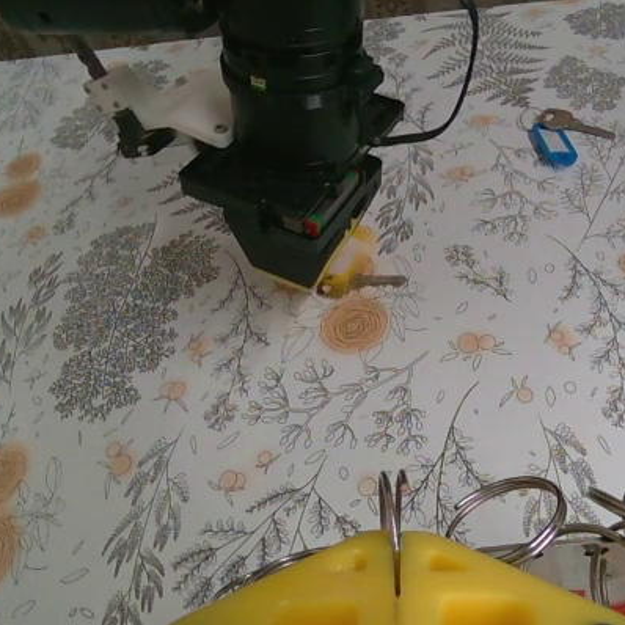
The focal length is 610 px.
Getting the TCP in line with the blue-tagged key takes 10.9 centimetres to the right and 1.0 centimetres up.
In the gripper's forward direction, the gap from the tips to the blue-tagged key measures 35.5 centimetres.
